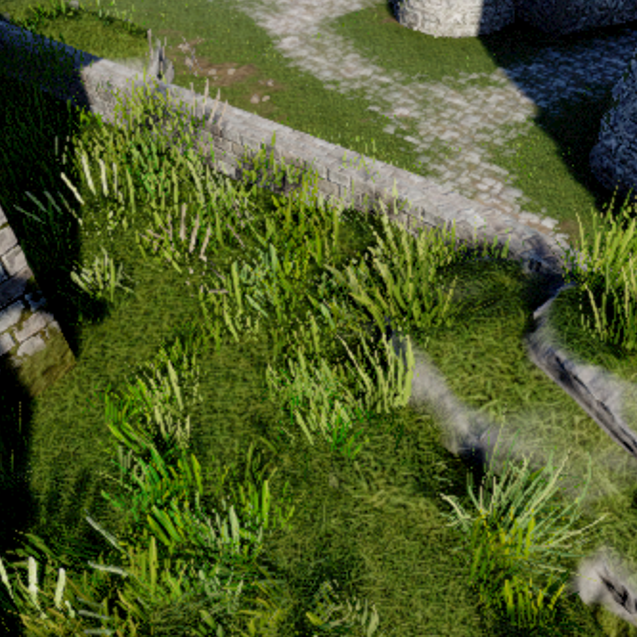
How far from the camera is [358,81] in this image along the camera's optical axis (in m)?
21.3

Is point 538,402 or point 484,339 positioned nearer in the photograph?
point 538,402

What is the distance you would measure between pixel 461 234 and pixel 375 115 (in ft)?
44.2

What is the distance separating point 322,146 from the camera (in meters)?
8.35

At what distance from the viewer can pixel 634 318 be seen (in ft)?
14.4

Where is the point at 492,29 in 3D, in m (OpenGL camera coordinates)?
(6.28, 10.26, -23.81)

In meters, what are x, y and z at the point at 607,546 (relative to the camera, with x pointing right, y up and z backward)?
(1.96, -1.56, -4.04)

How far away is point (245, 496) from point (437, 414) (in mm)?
1620

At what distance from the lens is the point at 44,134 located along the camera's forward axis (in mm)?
8655

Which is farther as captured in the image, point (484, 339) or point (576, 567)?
point (484, 339)

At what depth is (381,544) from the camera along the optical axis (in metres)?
4.19

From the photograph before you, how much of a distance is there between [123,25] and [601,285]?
14407 mm

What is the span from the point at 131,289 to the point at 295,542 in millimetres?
3157

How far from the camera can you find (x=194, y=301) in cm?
611

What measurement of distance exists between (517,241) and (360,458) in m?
3.38

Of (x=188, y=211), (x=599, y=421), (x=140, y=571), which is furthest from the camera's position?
(x=188, y=211)

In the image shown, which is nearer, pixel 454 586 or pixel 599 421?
pixel 454 586

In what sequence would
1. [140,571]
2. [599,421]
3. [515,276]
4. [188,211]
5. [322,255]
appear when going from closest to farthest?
[140,571]
[599,421]
[515,276]
[322,255]
[188,211]

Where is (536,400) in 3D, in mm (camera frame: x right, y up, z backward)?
(1598, -632, -4492)

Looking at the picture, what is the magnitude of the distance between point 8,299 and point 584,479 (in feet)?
14.4

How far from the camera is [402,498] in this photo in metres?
4.41

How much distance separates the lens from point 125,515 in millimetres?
4376

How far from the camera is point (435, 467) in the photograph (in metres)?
4.55
